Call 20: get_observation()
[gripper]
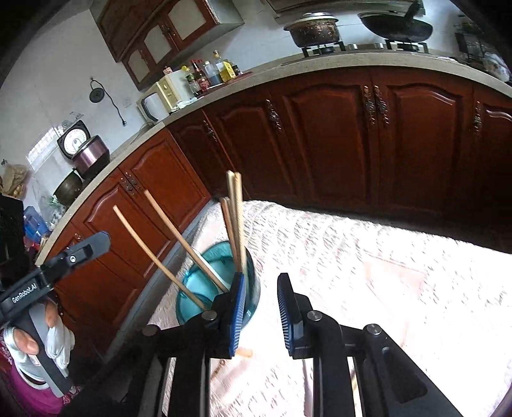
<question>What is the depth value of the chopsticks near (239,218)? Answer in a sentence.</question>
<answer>From the lens, the chopsticks near (239,218) are about 19.5 centimetres away.</answer>
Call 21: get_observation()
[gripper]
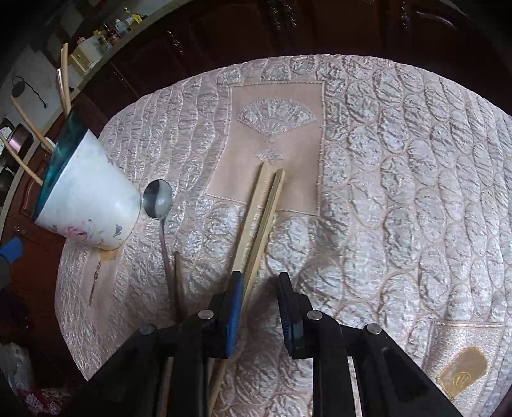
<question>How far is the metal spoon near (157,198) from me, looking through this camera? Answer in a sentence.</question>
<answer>In this image, the depth of the metal spoon near (157,198) is roughly 17.5 centimetres.</answer>
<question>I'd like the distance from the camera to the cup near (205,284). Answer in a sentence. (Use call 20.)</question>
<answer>From where the picture was taken, the cup near (205,284) is about 26.2 centimetres away.</answer>
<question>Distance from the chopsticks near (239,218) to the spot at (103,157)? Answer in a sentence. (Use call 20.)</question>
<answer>The spot at (103,157) and the chopsticks near (239,218) are 123.2 centimetres apart.</answer>
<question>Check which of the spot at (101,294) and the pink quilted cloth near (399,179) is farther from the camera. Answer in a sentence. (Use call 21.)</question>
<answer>Measured from the camera, the farther of the spot at (101,294) and the pink quilted cloth near (399,179) is the spot at (101,294).</answer>
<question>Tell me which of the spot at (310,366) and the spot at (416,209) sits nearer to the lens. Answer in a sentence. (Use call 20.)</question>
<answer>Checking the spot at (310,366) against the spot at (416,209), the one with less depth is the spot at (310,366).</answer>
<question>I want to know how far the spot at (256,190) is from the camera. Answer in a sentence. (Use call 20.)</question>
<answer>Measured from the camera, the spot at (256,190) is 122.5 centimetres away.</answer>
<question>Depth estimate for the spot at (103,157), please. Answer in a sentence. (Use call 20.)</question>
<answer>Relative to the camera, the spot at (103,157) sits at a depth of 87.6 centimetres.</answer>
